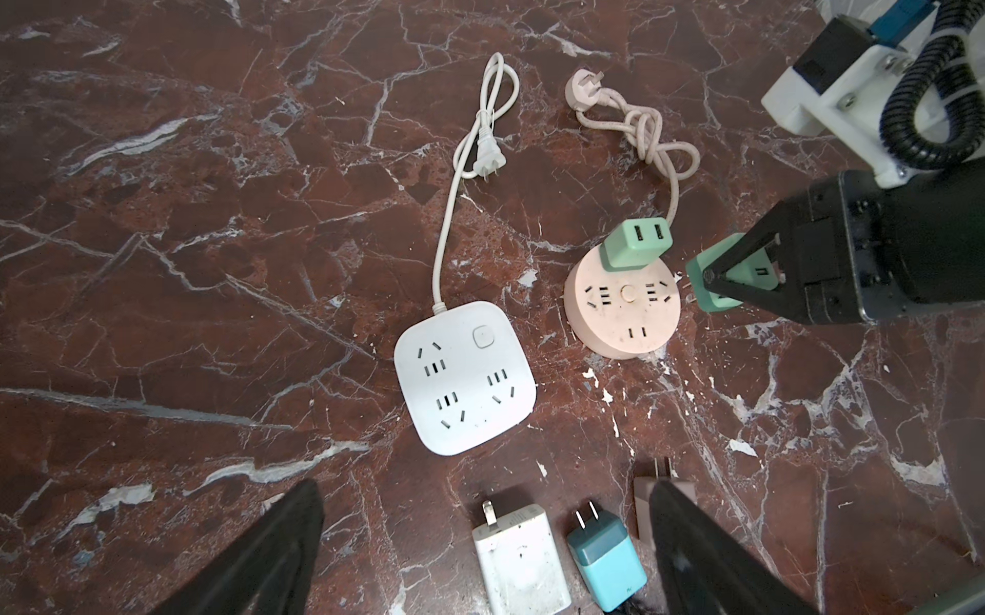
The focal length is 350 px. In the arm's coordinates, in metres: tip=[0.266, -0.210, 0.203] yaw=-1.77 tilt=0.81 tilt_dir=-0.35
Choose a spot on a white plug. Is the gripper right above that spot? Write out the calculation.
White plug: pixel (583, 90)
Spot straight below the gripper: (447, 460)
Error right in the picture ≈ 0.131 m
Error up in the picture ≈ 0.346 m
Picture right, in the arm's axes = (cos(yaw), sin(yaw)) = (cos(-1.77), sin(-1.77)) = (-0.198, -0.980)
Picture up, in the arm's axes = (-sin(yaw), cos(yaw)) = (0.980, -0.198)
Move = error right · picture right + error up · picture up = 0.131 · (-0.198, -0.980) + 0.346 · (0.980, -0.198) = (0.313, -0.197) m
Goal = tip + move = (0.266, -0.210) + (0.313, -0.197) = (0.579, -0.407) m
Length of the move = √(0.313² + (-0.197)²) = 0.370 m
Lined up (within 0.02 m)? 0.370 ≥ 0.02, so no
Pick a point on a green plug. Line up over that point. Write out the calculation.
Green plug: pixel (637, 242)
Spot straight below the gripper: (447, 460)
Error right in the picture ≈ 0.139 m
Error up in the picture ≈ 0.151 m
Picture right, in the arm's axes = (cos(yaw), sin(yaw)) = (cos(-1.77), sin(-1.77)) = (-0.198, -0.980)
Picture up, in the arm's axes = (-sin(yaw), cos(yaw)) = (0.980, -0.198)
Move = error right · picture right + error up · picture up = 0.139 · (-0.198, -0.980) + 0.151 · (0.980, -0.198) = (0.120, -0.166) m
Goal = tip + move = (0.266, -0.210) + (0.120, -0.166) = (0.386, -0.376) m
Length of the move = √(0.120² + (-0.166)²) = 0.205 m
Lined up before the move (within 0.02 m)? 0.205 ≥ 0.02, so no
